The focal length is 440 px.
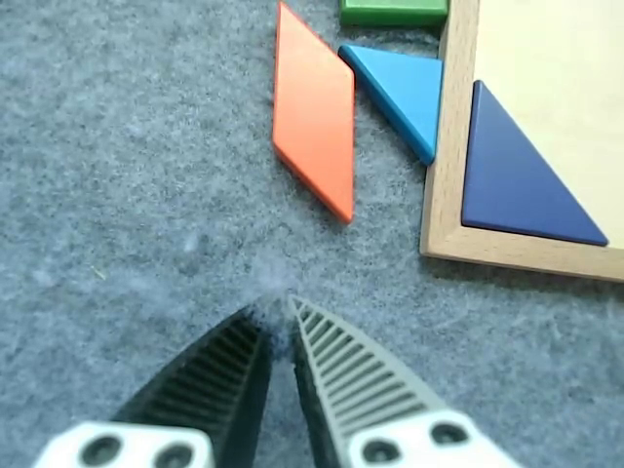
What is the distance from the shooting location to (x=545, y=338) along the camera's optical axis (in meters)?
0.14

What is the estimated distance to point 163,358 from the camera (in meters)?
0.13

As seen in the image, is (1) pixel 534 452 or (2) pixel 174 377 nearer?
(2) pixel 174 377

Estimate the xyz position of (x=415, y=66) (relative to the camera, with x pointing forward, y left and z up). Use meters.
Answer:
(0.141, -0.033, 0.053)

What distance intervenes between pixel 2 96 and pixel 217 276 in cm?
9.2

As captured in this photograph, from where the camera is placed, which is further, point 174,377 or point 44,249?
point 44,249

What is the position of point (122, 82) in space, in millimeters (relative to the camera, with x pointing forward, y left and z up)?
(145, 62, 50)

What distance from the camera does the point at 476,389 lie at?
135 millimetres

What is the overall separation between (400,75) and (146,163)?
85 millimetres

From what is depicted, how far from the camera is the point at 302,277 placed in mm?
138

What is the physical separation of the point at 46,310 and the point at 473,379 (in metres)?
0.13

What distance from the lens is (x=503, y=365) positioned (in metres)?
0.14

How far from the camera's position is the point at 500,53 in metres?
0.15

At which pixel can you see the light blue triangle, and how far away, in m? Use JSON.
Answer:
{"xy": [405, 93], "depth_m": 0.139}

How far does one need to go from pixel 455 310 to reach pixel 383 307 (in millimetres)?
23

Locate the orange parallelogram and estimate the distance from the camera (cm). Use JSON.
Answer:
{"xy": [314, 106], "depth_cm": 13.6}

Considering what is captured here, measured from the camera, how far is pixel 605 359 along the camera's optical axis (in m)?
0.14

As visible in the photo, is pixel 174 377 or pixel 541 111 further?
pixel 541 111

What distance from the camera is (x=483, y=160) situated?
0.14m
